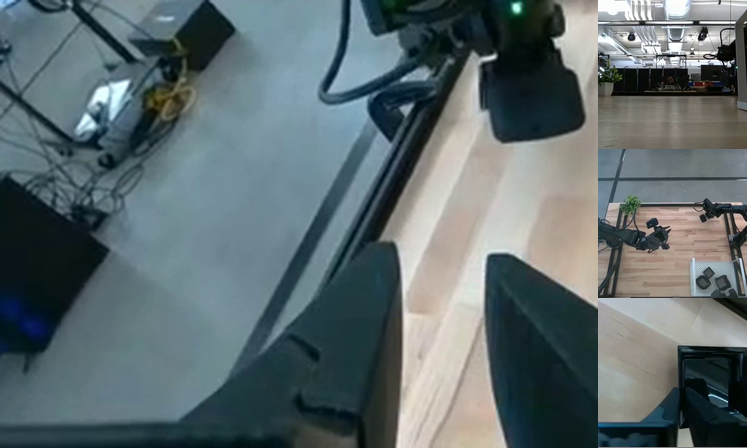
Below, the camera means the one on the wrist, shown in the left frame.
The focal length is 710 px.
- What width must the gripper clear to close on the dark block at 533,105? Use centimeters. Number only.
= 6.4
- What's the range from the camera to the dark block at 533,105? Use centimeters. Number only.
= 47.4
